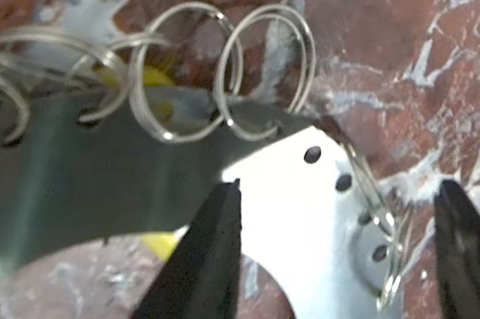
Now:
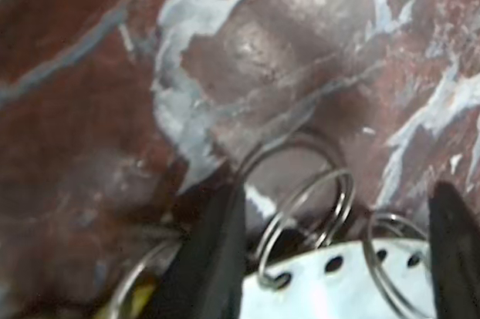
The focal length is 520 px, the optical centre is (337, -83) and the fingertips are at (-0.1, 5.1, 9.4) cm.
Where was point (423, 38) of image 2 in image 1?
[431, 108]
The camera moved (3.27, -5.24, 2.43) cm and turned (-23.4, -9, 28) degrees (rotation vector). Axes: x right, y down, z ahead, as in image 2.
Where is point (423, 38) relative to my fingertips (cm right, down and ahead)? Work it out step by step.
In image 1: (431, 108)
Lens distortion: small
Corrected for the turn = (431, 108) rotated by (23.4, 9, -28) degrees = (540, -187)
Parallax in y = -187 − 38 = -225 px
Pixels from centre = -187 − (-83) = -104 px
Depth = (focal length × move down − pixels from centre × move ahead) / parallax = (520 × (-5.24) − (-104) × 2.43) / (-225) = (-2724.8 − (-252.72)) / (-225) = -2472.08 / (-225) = 11.0 cm
Right of the camera ≈ 1.8 cm
Down from the camera ≈ 2.4 cm
Offset = (right, down, depth) − fingertips = (1.8, 2.4, 11.0) − (-0.1, 5.1, 9.4) = (1.9, -2.7, 1.6) cm
Would closing now pinch that exact spot? no
